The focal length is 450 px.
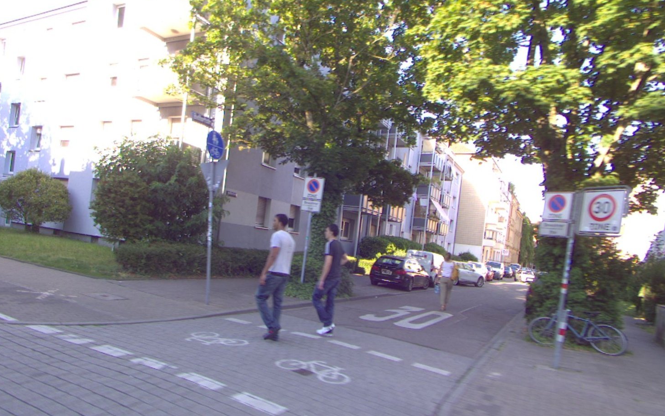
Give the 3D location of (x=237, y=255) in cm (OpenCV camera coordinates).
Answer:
(-327, 156, 1514)

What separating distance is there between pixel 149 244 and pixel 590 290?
1153 cm

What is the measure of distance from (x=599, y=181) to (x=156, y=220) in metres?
12.0

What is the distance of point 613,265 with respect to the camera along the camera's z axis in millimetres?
11206

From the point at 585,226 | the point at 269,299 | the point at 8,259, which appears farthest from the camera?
the point at 8,259

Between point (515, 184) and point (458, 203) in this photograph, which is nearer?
point (458, 203)

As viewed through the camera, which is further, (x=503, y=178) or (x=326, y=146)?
(x=503, y=178)

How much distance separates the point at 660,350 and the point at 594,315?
94.7 inches

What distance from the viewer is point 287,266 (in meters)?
6.66

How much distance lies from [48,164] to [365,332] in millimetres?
22531

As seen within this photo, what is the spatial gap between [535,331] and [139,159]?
11.6 m

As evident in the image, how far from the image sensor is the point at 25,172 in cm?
2472

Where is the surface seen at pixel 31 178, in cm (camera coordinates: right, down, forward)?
(-1400, -132, 2001)

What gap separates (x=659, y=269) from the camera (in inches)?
642

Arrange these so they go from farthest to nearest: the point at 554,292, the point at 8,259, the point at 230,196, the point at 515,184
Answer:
1. the point at 515,184
2. the point at 230,196
3. the point at 8,259
4. the point at 554,292

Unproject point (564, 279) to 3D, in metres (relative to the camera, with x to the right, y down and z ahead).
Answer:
(5.33, 1.59, 10.75)

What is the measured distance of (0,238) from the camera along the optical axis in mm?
16318

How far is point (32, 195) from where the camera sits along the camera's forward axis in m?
19.5

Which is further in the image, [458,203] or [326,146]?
[458,203]

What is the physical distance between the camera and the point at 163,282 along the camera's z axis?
11.1 m

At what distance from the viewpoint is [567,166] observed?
11388 mm

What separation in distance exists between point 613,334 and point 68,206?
22.5 m

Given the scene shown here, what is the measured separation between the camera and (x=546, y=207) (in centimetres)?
1023
